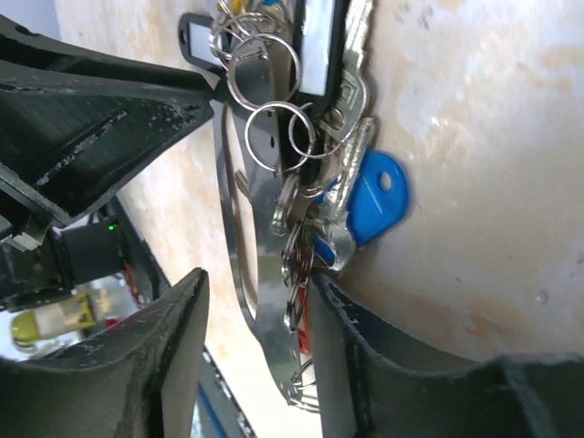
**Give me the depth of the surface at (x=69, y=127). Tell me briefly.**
Relative to the camera, the surface at (x=69, y=127) sits at a depth of 0.151 meters.

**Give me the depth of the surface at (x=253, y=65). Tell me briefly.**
Relative to the camera, the surface at (x=253, y=65) sits at a depth of 0.129 meters.

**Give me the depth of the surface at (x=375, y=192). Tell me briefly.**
Relative to the camera, the surface at (x=375, y=192) sits at a depth of 0.116 meters.

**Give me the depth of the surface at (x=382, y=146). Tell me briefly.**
Relative to the camera, the surface at (x=382, y=146) sits at a depth of 0.112 meters.

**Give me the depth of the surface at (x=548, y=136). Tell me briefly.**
Relative to the camera, the surface at (x=548, y=136) sits at a depth of 0.078 meters.

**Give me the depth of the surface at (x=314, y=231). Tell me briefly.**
Relative to the camera, the surface at (x=314, y=231) sits at a depth of 0.137 meters.

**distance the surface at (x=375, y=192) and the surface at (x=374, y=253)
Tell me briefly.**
Straight-line distance, the surface at (x=375, y=192) to the surface at (x=374, y=253): 0.021 meters.

